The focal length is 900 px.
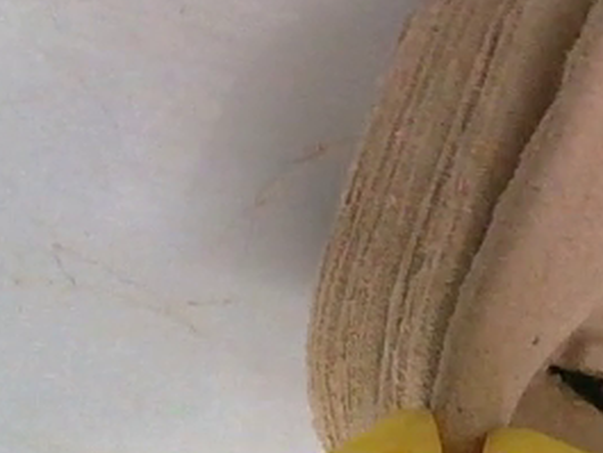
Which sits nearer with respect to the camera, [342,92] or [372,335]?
[372,335]

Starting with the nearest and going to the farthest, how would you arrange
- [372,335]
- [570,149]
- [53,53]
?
[570,149] → [372,335] → [53,53]

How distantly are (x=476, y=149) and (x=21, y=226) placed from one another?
0.090 m

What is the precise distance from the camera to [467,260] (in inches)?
3.84

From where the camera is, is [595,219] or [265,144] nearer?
[595,219]

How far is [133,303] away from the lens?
0.167m

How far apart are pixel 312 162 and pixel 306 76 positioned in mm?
16

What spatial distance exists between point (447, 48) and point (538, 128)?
0.066ft

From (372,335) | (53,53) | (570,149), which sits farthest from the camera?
(53,53)

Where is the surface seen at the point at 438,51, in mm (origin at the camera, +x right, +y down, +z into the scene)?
(17, -22, 112)

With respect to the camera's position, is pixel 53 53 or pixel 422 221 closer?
pixel 422 221

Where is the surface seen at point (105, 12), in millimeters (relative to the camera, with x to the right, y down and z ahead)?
(-34, -37, 160)

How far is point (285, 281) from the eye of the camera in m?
0.174

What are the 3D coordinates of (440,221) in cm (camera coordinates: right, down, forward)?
(1.6, -0.1, 10.3)

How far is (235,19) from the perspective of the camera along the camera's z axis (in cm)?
16.6

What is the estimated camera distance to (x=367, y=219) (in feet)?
0.384

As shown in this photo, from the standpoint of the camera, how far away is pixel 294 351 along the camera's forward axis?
176 mm

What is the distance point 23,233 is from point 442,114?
0.084m

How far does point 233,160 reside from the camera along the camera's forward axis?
6.65 inches

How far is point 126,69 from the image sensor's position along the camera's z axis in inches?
6.39

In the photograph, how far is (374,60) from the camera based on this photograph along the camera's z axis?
17.4 cm

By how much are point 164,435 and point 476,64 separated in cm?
9.9

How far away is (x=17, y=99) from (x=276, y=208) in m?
0.048
